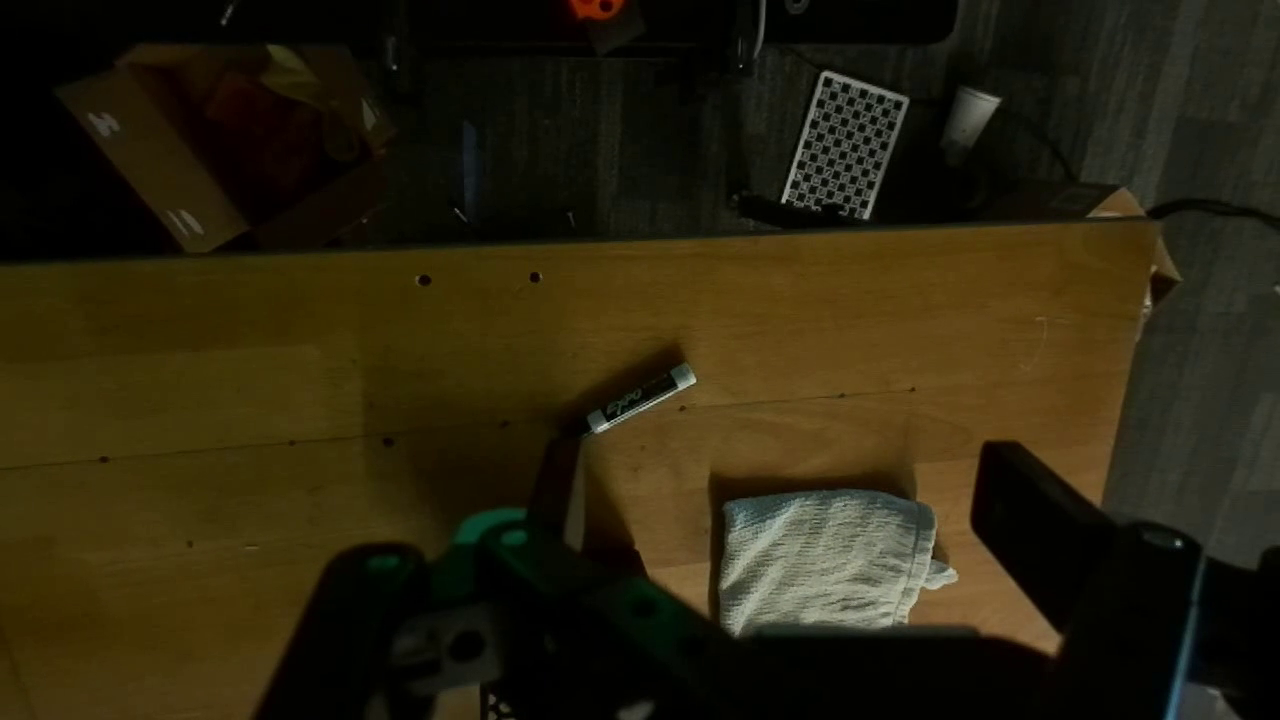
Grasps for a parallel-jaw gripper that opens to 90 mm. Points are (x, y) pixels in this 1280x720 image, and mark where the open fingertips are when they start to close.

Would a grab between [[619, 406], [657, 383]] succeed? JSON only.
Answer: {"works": false, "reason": "too_narrow"}

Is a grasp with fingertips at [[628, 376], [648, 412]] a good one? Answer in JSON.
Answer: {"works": true}

